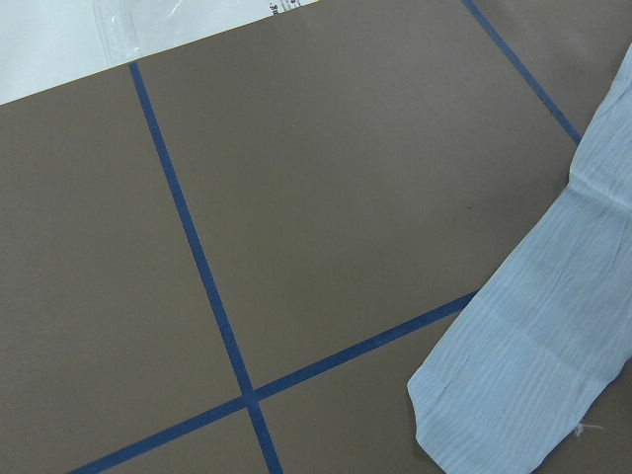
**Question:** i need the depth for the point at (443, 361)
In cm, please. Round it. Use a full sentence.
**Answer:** Looking through the camera, the point at (443, 361) is about 39 centimeters away.

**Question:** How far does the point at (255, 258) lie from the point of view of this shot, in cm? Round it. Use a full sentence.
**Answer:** The camera is separated from the point at (255, 258) by 43 centimeters.

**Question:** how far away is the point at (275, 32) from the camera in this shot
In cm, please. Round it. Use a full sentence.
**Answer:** The distance between the lens and the point at (275, 32) is 54 centimeters.

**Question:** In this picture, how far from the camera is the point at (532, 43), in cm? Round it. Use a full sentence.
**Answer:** The distance from the camera to the point at (532, 43) is 53 centimeters.

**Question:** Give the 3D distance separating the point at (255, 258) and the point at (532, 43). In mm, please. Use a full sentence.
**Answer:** The straight-line distance between the point at (255, 258) and the point at (532, 43) is 404 millimeters.

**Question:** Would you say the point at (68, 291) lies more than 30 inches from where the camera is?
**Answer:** No.

